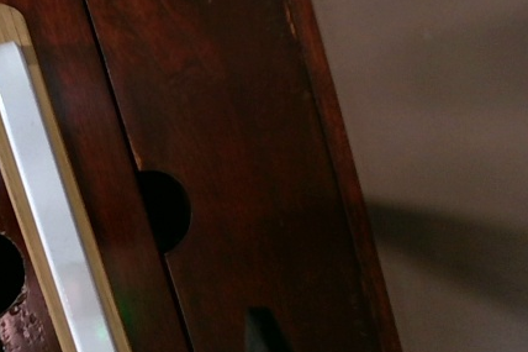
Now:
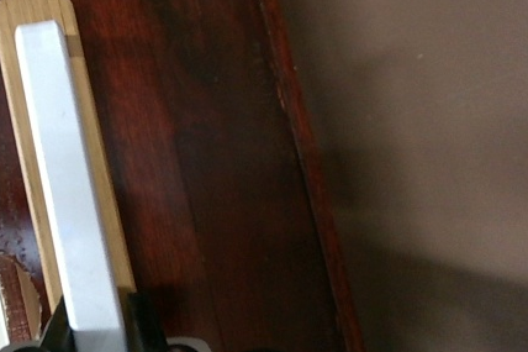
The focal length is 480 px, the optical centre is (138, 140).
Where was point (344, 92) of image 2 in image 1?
[385, 6]
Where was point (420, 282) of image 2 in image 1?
[489, 243]
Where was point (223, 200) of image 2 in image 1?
[228, 156]
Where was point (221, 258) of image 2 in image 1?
[228, 228]
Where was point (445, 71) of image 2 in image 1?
out of view
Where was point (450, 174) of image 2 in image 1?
out of view
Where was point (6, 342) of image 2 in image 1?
out of view
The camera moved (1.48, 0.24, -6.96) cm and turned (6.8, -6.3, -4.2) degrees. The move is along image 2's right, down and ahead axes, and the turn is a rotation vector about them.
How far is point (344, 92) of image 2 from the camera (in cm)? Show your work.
Same point in image 1: (385, 6)
Lens distortion: small
Without the rotation = (385, 6) rotated by (-6.8, 6.3, 4.2) degrees = (457, 80)
Disparity in x = 457 - 344 = 113 px
Pixels from centre = 457 - 138 = 319 px
Depth = (focal length * move right - pixels from centre * move ahead) / disparity = (480 * 1.48 - 319 * (-6.96)) / 113 = (710.4 - (-2220.24)) / 113 = 2930.64 / 113 = 25.9 cm
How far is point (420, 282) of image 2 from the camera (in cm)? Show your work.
Same point in image 1: (489, 243)
Lens distortion: small
Without the rotation = (489, 243) rotated by (-6.8, 6.3, 4.2) degrees = (582, 349)
Disparity in x = 582 - 420 = 162 px
Pixels from centre = 582 - 138 = 444 px
Depth = (focal length * move right - pixels from centre * move ahead) / disparity = (480 * 1.48 - 444 * (-6.96)) / 162 = (710.4 - (-3090.24)) / 162 = 3800.64 / 162 = 23.5 cm
